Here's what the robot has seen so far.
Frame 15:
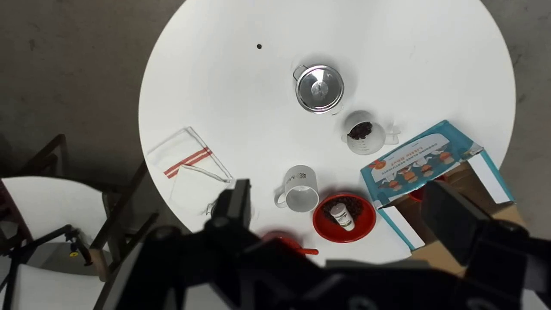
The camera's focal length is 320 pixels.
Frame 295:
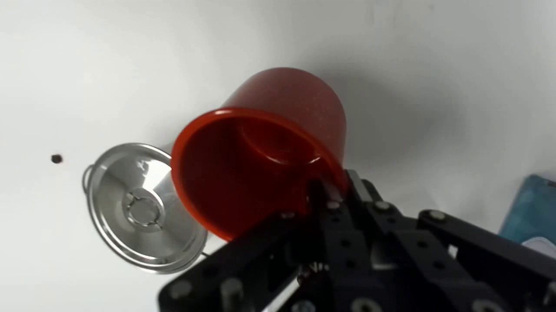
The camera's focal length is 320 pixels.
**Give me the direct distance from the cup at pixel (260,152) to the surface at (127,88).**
Straight-line distance, the cup at pixel (260,152) to the surface at (127,88): 16.2 cm.

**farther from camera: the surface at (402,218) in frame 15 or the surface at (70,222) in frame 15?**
Of the surface at (402,218) in frame 15 and the surface at (70,222) in frame 15, the more remote from the camera is the surface at (70,222) in frame 15.

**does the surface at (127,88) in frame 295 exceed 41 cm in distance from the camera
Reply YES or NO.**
NO.

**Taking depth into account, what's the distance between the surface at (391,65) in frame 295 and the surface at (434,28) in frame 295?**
Taking depth into account, the surface at (391,65) in frame 295 and the surface at (434,28) in frame 295 are 3.7 cm apart.

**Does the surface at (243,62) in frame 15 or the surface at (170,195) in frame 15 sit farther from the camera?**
Between the surface at (243,62) in frame 15 and the surface at (170,195) in frame 15, the more distant from the lens is the surface at (170,195) in frame 15.

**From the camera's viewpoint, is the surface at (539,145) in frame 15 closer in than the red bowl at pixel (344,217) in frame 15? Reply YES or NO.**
NO.

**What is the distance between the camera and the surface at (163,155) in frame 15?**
Measured from the camera, the surface at (163,155) in frame 15 is 84.5 cm away.

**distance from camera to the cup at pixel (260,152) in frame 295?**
The distance between the lens and the cup at pixel (260,152) in frame 295 is 22.8 cm.

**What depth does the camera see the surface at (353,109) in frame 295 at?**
The surface at (353,109) in frame 295 appears at a camera distance of 26.0 cm.

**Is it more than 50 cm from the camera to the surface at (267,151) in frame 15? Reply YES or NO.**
YES.

